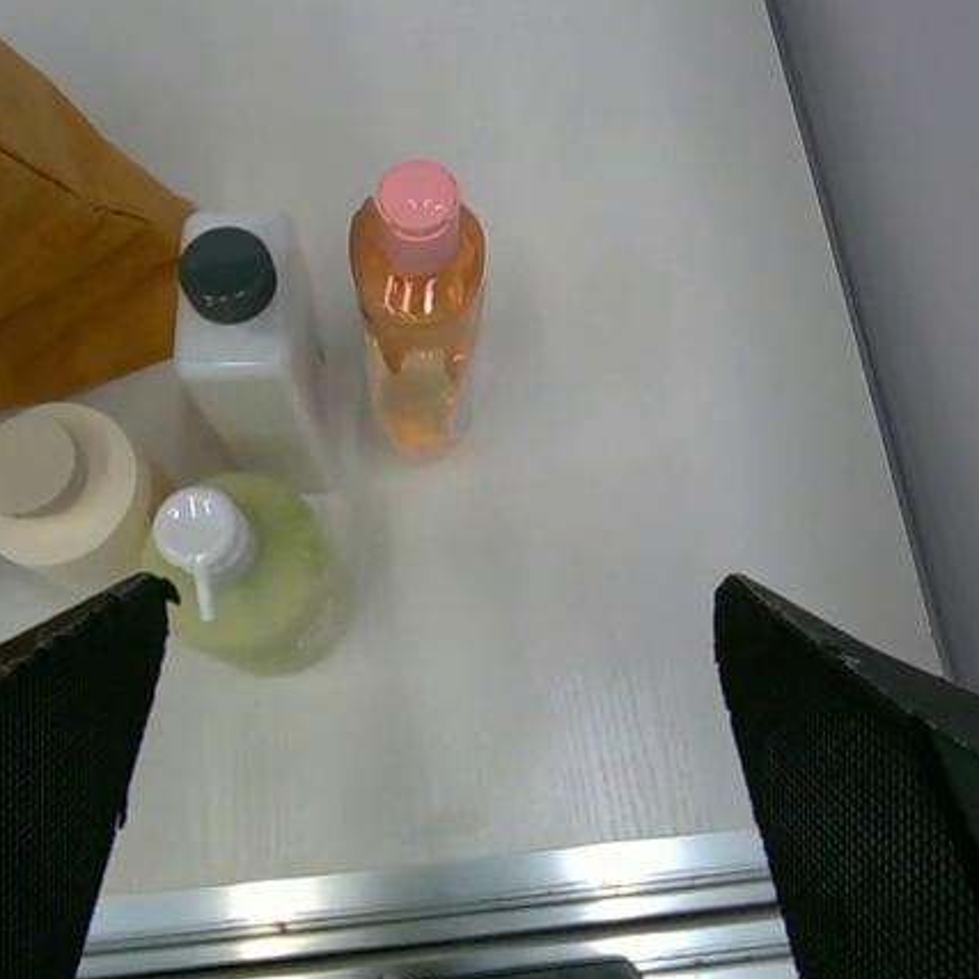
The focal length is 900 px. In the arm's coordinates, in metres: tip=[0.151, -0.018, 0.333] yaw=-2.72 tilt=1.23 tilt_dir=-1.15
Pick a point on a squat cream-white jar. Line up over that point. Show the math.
Squat cream-white jar: pixel (56, 491)
Going straight down, the gripper lands at: (436, 728)
Offset right in the image: about -0.143 m
Offset up in the image: about 0.073 m
Image right, in the arm's axes = (cos(yaw), sin(yaw)) = (cos(-2.72), sin(-2.72)) = (-0.912, -0.409)
Image up, in the arm's axes = (-sin(yaw), cos(yaw)) = (0.409, -0.912)
Move = offset right * image right + offset up * image up = -0.143 * (-0.912, -0.409) + 0.073 * (0.409, -0.912) = (0.160, -0.008) m
Target = tip + move = (0.151, -0.018) + (0.160, -0.008) = (0.311, -0.026) m
Length of the move = sqrt(0.160^2 + (-0.008)^2) = 0.160 m
Already lined up (within 0.02 m)? 0.160 >= 0.02, so no
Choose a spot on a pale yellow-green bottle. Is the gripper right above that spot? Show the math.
Pale yellow-green bottle: pixel (255, 583)
Going straight down, the gripper lands at: (436, 728)
Offset right in the image: about -0.069 m
Offset up in the image: about 0.043 m
Image right, in the arm's axes = (cos(yaw), sin(yaw)) = (cos(-2.72), sin(-2.72)) = (-0.912, -0.409)
Image up, in the arm's axes = (-sin(yaw), cos(yaw)) = (0.409, -0.912)
Move = offset right * image right + offset up * image up = -0.069 * (-0.912, -0.409) + 0.043 * (0.409, -0.912) = (0.081, -0.011) m
Target = tip + move = (0.151, -0.018) + (0.081, -0.011) = (0.232, -0.029) m
Length of the move = sqrt(0.081^2 + (-0.011)^2) = 0.082 m
Lined up (within 0.02 m)? 0.082 >= 0.02, so no
